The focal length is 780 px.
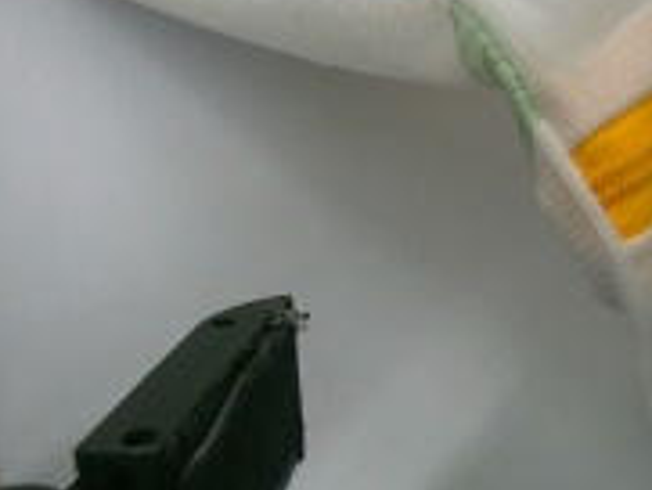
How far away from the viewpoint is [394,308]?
0.17m

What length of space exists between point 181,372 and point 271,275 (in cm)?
9.6

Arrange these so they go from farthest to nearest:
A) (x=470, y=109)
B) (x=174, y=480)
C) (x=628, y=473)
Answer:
(x=470, y=109)
(x=628, y=473)
(x=174, y=480)

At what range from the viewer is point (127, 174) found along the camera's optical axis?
199 mm

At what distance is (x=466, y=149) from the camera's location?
0.20m

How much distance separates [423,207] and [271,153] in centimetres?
4.0

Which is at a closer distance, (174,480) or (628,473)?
(174,480)

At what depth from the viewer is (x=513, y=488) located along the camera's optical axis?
0.478 ft

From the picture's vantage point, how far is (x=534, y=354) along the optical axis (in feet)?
0.53

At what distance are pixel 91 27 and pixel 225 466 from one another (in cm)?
17.9

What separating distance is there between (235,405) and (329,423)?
0.08 m

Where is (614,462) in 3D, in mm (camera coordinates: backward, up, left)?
(-147, -44, -57)

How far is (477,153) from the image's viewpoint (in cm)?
19.7

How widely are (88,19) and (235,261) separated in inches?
3.62

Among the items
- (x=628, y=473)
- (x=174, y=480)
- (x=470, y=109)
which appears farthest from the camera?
(x=470, y=109)

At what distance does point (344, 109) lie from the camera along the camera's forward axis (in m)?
0.21

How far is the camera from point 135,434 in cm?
7.4

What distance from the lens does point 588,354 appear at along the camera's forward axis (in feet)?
0.53

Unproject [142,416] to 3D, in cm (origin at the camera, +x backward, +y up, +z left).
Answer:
(-7.6, -1.6, 1.6)

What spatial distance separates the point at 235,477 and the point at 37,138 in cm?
14.7

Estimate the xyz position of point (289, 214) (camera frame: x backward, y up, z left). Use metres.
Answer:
(-0.189, 0.007, 0.007)

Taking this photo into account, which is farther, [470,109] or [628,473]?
[470,109]
